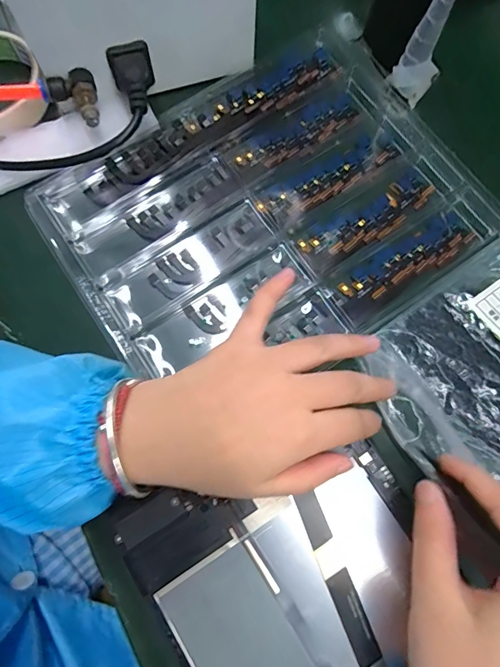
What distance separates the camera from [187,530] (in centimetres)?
21.3

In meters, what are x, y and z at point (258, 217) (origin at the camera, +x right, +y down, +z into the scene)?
(0.006, -0.082, 0.291)

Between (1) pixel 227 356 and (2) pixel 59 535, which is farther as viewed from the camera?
(2) pixel 59 535

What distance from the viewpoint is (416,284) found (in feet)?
0.931

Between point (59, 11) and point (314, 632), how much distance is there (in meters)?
0.388

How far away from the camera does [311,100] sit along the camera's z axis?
31.9cm

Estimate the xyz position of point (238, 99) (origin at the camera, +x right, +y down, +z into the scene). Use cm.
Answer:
(-0.9, -17.7, 31.2)

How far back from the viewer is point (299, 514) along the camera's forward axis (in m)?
0.219

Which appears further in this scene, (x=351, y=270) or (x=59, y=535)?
(x=59, y=535)

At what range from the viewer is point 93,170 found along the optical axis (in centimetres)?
29.3

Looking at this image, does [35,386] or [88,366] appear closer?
[35,386]

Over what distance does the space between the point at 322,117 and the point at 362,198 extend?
0.247 feet

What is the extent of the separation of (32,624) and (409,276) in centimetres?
39.9

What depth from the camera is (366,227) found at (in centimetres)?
29.5

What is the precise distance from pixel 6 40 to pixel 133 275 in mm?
218

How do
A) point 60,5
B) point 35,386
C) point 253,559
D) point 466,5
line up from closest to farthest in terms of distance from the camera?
point 35,386 < point 253,559 < point 60,5 < point 466,5

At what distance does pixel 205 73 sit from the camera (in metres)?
0.325

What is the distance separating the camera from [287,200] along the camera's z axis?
297 millimetres

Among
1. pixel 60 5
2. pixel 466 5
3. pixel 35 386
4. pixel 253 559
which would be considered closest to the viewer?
pixel 35 386

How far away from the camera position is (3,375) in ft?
0.609

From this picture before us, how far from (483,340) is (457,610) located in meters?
0.163

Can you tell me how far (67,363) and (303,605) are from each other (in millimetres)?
177

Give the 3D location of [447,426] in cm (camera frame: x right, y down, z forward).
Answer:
(12.4, 5.9, 25.4)
